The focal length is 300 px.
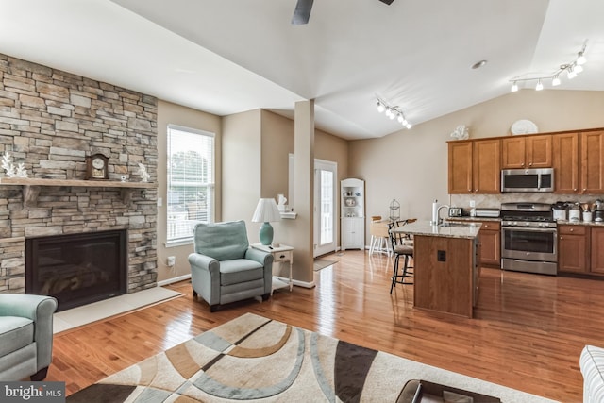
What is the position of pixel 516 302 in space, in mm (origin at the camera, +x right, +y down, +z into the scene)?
(2707, 1273, 3781)

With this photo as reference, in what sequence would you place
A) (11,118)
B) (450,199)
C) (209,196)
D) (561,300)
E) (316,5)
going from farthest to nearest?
(450,199), (209,196), (561,300), (11,118), (316,5)

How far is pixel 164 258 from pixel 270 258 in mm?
1750

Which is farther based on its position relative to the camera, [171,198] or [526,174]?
[526,174]

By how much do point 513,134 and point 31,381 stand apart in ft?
24.1

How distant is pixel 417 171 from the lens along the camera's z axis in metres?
6.74

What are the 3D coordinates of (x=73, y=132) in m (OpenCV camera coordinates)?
(-2.67, -0.80, 3.50)

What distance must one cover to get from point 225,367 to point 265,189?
2.99 metres

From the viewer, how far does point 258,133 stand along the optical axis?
16.0ft

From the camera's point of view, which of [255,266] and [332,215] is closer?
[255,266]

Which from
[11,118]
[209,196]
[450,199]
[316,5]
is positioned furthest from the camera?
[450,199]

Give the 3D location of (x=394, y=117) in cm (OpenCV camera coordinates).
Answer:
(170, -154, 549)

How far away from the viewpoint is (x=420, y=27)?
3082 mm

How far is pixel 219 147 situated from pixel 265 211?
5.98 ft

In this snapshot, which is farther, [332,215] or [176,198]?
[332,215]

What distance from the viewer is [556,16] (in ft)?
11.1

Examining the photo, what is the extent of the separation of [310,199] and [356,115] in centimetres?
206

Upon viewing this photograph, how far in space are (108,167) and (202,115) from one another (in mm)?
1762

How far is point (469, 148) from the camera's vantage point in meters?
5.82

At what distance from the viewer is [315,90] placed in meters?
4.11

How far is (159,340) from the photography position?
2.79 m

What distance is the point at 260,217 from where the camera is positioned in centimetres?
418

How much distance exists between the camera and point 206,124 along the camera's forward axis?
16.6 feet
